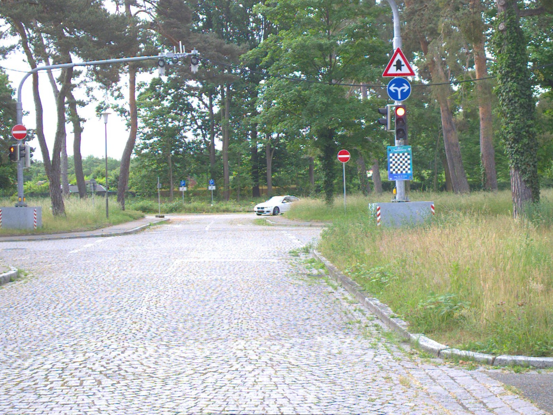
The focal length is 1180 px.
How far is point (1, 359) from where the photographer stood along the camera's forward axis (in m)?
11.1

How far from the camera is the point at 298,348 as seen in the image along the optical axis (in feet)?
37.3

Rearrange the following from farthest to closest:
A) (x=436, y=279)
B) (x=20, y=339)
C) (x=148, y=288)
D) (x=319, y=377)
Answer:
1. (x=148, y=288)
2. (x=436, y=279)
3. (x=20, y=339)
4. (x=319, y=377)

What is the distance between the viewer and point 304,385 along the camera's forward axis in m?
9.18

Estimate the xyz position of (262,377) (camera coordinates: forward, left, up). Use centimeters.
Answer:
(961, 11, -137)

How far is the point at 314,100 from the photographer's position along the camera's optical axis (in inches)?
2318

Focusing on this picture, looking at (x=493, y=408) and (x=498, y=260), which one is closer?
(x=493, y=408)

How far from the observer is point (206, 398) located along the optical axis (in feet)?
28.4

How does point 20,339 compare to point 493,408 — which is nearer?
point 493,408

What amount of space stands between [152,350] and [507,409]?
3.99 meters

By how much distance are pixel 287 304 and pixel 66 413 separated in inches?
316

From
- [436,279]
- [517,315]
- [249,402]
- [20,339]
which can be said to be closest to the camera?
[249,402]

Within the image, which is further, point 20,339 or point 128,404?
point 20,339

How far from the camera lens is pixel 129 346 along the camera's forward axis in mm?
11600

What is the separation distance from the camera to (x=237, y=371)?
983cm

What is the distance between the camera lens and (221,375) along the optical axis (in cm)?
969

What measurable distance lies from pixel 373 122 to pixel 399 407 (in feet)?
167

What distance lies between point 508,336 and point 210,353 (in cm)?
280

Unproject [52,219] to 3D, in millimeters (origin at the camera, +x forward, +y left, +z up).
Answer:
(46568, 8835, -481)

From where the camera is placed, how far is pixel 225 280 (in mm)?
19898

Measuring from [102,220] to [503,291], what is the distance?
137 feet

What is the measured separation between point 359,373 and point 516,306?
7.94 feet

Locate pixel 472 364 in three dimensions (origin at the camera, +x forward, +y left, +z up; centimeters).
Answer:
(1074, -178, -141)
